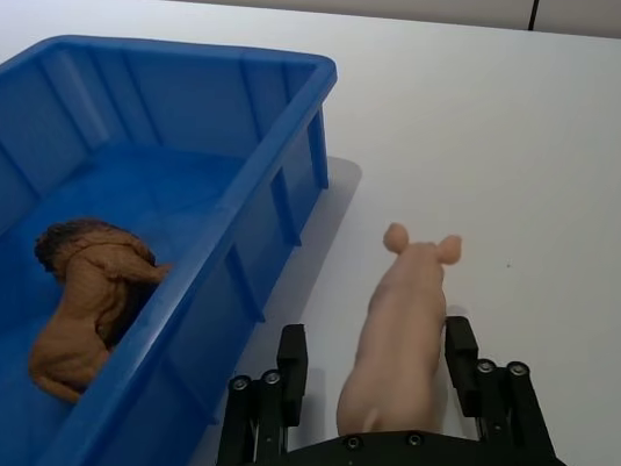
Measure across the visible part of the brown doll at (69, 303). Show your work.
Actual span ≈ 6.3 cm
Opposite edges: (28, 364), (121, 228)
Apparent span = √((121 - 28)² + (364 - 228)²) = 165 px
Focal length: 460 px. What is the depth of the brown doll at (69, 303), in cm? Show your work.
Distance = focal length × actual span / apparent span = 460 × 6.3 / 165 = 17.6 cm
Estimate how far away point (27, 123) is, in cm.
25.3
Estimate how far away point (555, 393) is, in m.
0.177
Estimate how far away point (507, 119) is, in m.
0.315
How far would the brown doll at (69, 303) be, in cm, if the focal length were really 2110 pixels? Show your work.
Distance = focal length × actual span / apparent span = 2110 × 6.3 / 165 = 80.6 cm
